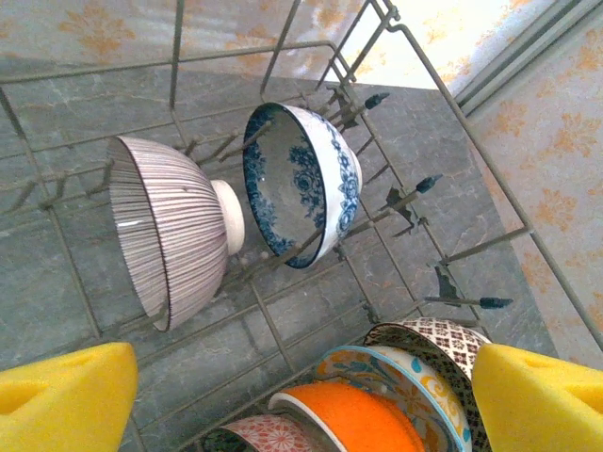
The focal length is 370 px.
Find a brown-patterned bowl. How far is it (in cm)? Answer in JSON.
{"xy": [445, 344], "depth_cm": 22.2}
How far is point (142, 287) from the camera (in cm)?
26.9
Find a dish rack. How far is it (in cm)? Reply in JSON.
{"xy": [239, 278], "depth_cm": 32.3}
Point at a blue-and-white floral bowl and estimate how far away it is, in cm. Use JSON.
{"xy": [300, 167], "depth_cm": 29.8}
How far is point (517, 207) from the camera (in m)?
0.244
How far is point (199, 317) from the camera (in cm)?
30.0
